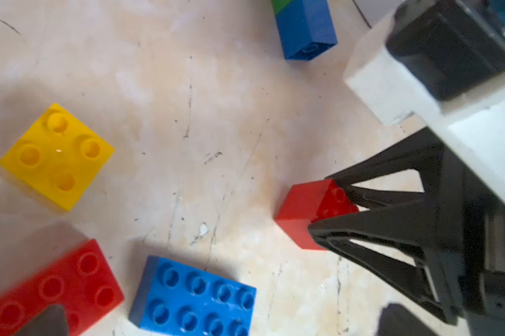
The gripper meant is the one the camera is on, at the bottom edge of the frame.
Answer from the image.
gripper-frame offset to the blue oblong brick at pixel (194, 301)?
14 millimetres left, 58 millimetres down, 52 millimetres forward
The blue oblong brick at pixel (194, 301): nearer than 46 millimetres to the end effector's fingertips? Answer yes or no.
no
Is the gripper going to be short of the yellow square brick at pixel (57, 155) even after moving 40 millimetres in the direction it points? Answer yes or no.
yes
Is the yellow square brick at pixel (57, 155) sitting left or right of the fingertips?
left
